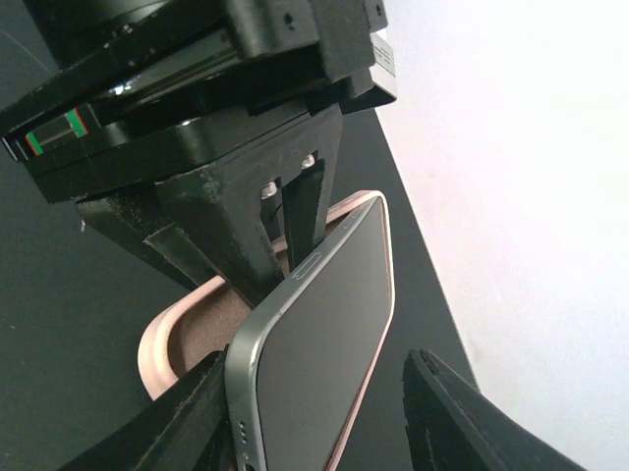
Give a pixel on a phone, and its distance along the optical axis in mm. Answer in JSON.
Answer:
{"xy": [329, 342], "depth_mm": 121}

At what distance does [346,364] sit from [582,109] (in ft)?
1.627

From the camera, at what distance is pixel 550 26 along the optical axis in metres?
0.478

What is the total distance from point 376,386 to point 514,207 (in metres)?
0.307

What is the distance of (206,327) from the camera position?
0.378 feet

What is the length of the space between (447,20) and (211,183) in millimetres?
625

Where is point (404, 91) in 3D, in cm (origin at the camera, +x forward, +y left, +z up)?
(63.3, -15.5, 24.0)

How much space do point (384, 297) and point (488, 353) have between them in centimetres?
45.6

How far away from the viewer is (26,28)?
0.328 m

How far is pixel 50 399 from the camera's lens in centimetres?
25.4

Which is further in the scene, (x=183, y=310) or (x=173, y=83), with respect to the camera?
(x=183, y=310)

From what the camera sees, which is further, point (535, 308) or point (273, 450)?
point (535, 308)

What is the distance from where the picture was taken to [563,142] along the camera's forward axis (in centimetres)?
48.0

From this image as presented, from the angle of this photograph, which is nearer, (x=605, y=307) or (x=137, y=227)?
(x=137, y=227)

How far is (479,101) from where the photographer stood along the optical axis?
1.801 ft

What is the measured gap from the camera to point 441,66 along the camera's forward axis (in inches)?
22.99

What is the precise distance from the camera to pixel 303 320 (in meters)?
0.101

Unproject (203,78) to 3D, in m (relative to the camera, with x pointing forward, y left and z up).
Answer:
(0.070, 0.020, 0.029)
